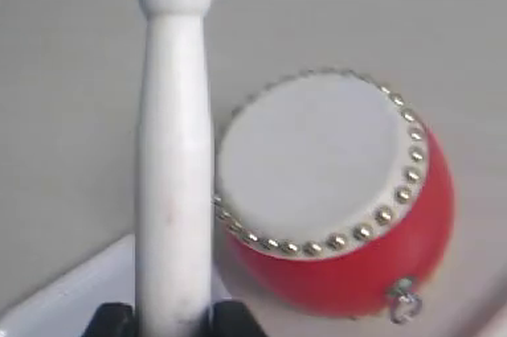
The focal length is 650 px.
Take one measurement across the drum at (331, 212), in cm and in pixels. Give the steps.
True size ≈ 15.1 cm
Opposite edges: (323, 315), (344, 70)
Size in pixels = √((344 − 323)² + (315 − 70)²) = 246 px
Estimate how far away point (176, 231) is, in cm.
10.9
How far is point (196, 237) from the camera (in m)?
0.11
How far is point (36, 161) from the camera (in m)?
0.62
